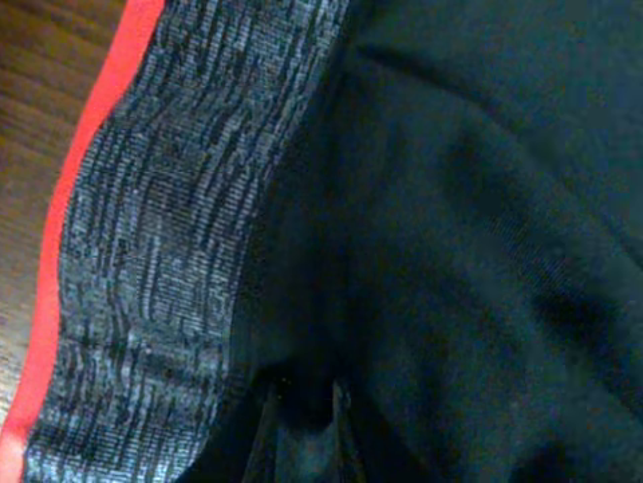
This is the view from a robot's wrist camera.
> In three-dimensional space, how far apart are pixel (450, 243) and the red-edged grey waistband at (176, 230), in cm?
6.5 cm
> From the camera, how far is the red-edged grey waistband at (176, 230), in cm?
9.1 cm
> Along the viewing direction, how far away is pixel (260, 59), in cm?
9.2 cm
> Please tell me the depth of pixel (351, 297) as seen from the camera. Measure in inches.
4.2 in
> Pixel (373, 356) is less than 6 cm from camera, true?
no
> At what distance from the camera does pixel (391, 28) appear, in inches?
4.1 in
